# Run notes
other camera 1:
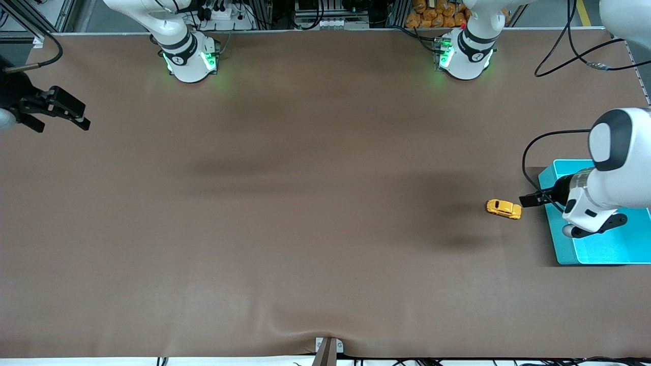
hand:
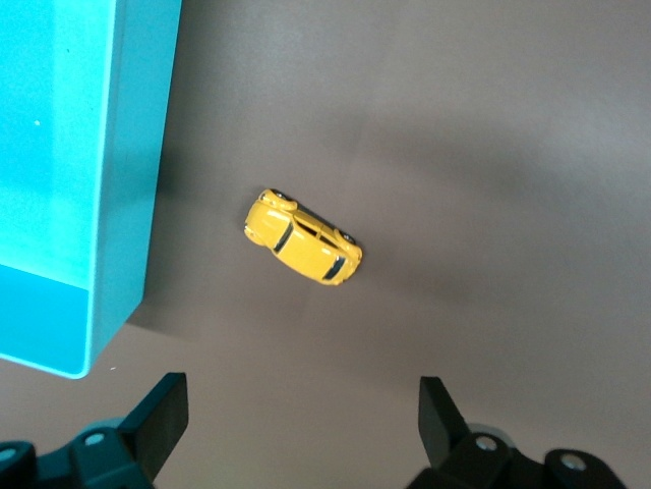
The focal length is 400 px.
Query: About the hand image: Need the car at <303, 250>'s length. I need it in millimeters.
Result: 104
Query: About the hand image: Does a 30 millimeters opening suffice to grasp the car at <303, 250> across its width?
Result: No
